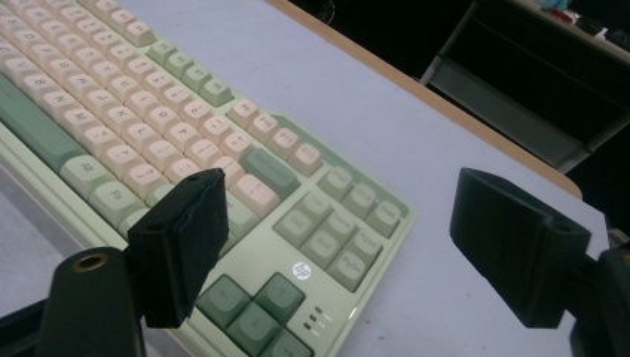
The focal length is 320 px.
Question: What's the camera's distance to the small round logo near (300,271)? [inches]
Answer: I'd say 6.8 inches.

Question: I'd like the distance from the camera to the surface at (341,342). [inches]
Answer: Roughly 6.2 inches.

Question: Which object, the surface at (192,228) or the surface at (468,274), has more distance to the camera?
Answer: Farther: the surface at (468,274)

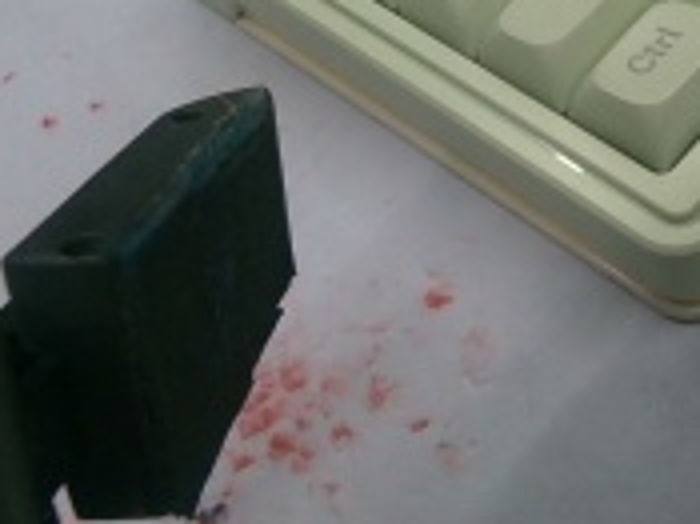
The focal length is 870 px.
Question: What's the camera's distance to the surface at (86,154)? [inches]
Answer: I'd say 7.9 inches.

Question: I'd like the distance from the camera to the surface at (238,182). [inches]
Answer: Roughly 3.9 inches.

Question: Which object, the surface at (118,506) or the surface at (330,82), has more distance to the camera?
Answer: Farther: the surface at (330,82)

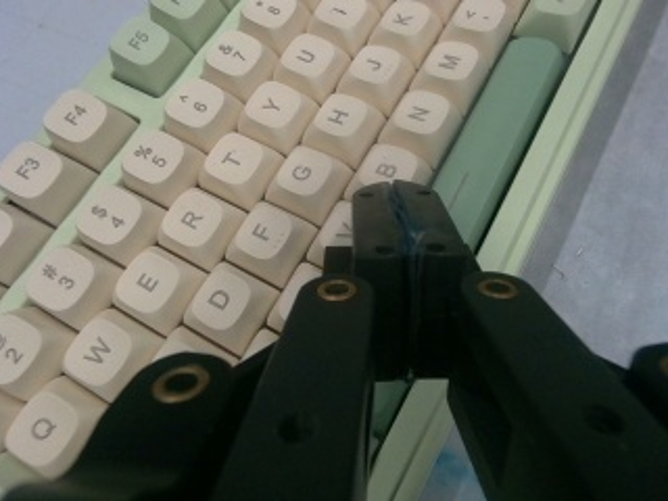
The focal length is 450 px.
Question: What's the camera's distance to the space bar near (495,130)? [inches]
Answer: I'd say 4.5 inches.

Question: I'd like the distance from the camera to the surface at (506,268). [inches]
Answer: Roughly 4.3 inches.

